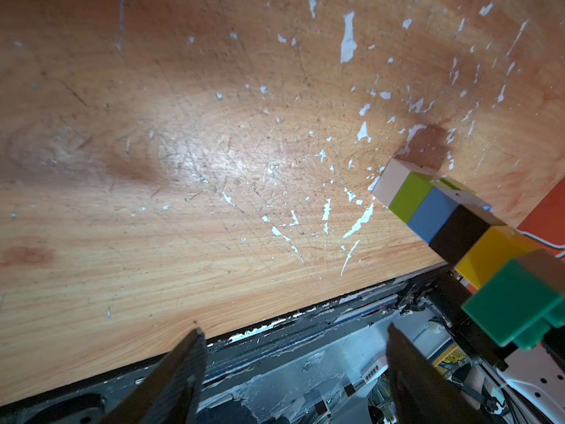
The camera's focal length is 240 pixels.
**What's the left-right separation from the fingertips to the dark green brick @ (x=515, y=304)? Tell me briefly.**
Close to 10.8 centimeters to the right.

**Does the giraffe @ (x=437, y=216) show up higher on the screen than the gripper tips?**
Yes.

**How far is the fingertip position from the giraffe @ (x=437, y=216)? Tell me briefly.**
roughly 12.4 centimeters

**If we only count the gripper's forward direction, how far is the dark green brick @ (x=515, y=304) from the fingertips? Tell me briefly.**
Roughly 2.1 centimeters.

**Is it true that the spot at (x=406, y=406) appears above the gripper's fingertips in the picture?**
No.

